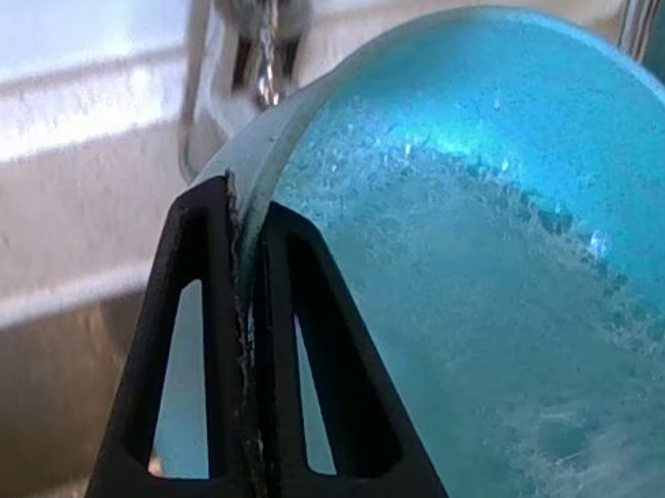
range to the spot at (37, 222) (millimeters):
439
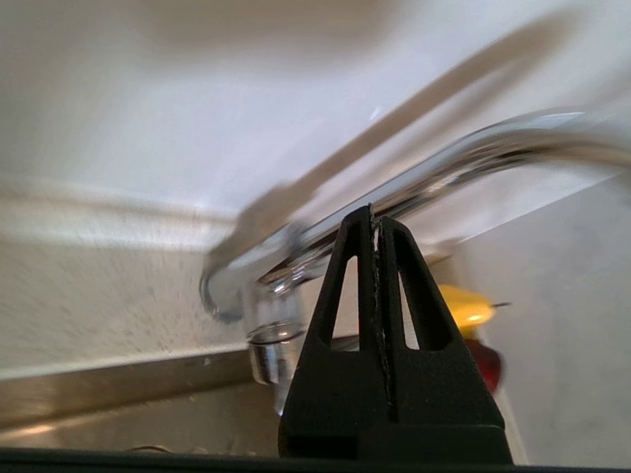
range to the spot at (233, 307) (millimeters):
388
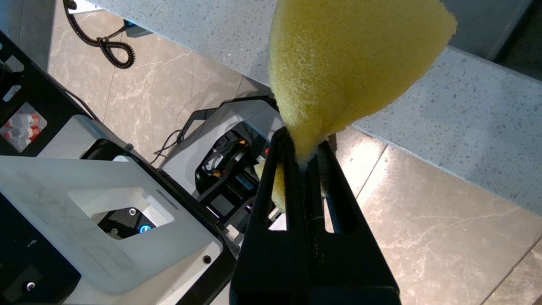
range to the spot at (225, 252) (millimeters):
452
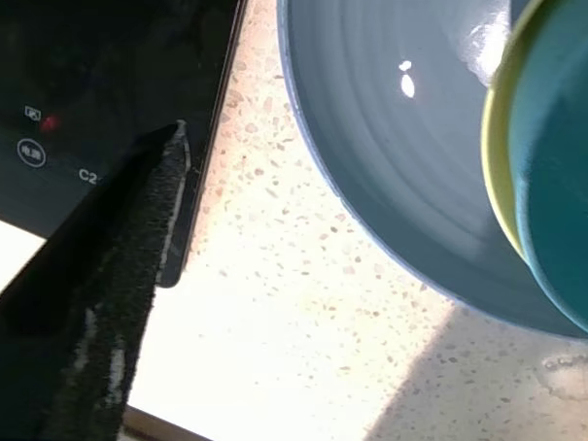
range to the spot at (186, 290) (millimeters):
272
